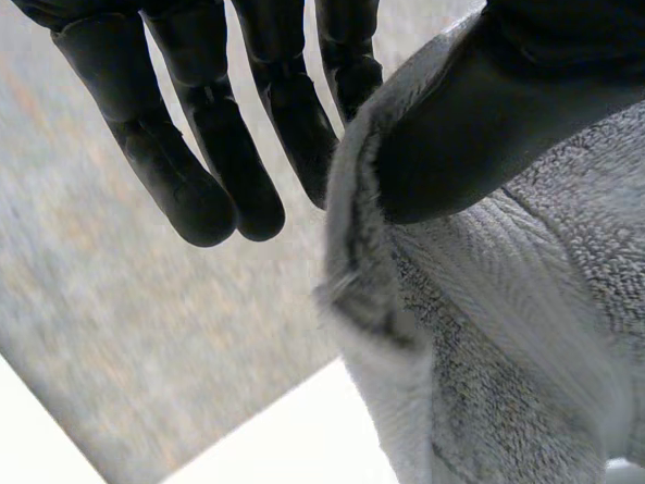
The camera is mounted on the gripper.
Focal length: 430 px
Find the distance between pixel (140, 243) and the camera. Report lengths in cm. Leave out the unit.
65.3
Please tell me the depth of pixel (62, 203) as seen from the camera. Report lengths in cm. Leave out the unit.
62.0
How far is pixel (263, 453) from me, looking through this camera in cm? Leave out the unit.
61.4
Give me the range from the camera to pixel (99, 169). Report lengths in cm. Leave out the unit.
62.9
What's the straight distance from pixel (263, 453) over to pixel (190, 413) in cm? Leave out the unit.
15.4
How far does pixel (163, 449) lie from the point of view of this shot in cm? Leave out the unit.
68.6
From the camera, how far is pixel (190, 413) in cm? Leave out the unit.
69.4
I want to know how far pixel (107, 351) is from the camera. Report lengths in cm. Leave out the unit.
65.2
